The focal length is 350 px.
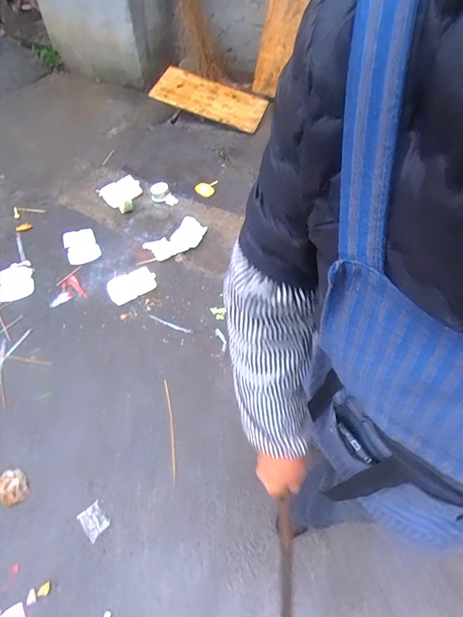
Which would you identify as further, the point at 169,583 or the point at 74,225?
the point at 74,225

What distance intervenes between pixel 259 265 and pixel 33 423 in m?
1.314

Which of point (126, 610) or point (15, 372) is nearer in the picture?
point (126, 610)

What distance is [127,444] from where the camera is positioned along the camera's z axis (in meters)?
1.263

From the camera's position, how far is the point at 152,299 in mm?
1666

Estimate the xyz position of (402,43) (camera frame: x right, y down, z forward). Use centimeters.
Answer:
(7.9, -12.3, 16.2)

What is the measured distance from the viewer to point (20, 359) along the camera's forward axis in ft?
4.776

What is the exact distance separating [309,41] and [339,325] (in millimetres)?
173

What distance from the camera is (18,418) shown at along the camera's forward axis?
1.320m

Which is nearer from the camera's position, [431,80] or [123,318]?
[431,80]

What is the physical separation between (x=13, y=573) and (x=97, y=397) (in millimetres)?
561

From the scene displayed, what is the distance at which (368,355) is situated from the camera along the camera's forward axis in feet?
0.802

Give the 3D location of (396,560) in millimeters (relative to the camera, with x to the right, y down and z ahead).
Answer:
(507, 773, 1070)

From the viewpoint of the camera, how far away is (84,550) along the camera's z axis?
107.1cm

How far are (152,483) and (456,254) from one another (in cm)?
125.4

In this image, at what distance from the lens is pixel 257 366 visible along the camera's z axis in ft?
1.415

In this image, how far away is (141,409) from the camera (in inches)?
52.47

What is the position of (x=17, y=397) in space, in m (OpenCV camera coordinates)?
(-0.835, 0.348, 1.363)

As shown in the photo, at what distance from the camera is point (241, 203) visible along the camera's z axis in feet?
7.071

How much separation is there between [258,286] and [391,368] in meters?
0.160

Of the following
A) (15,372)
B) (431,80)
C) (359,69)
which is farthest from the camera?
(15,372)

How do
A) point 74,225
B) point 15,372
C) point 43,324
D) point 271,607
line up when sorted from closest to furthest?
point 271,607 < point 15,372 < point 43,324 < point 74,225

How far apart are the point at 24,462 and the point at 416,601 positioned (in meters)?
1.322
